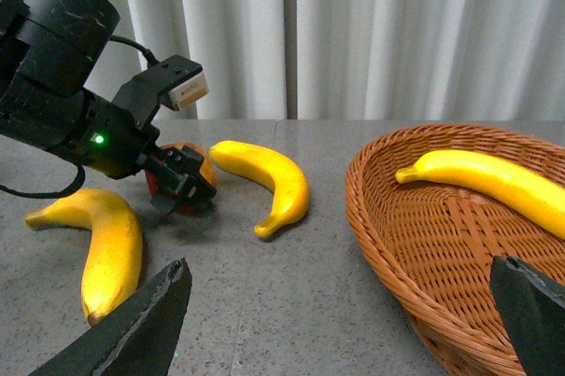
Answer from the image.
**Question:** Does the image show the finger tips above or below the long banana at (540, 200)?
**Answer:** below

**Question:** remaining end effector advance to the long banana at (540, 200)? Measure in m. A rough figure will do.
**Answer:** 0.21 metres

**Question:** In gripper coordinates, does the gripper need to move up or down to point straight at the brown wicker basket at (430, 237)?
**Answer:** down

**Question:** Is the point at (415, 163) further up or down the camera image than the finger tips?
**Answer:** up

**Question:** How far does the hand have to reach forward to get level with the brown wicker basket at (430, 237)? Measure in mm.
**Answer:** 194 millimetres

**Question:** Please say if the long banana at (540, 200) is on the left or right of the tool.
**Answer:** right

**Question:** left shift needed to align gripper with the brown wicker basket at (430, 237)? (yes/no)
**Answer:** no

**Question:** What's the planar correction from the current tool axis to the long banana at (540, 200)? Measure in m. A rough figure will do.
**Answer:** right 0.22 metres; down 0.12 metres

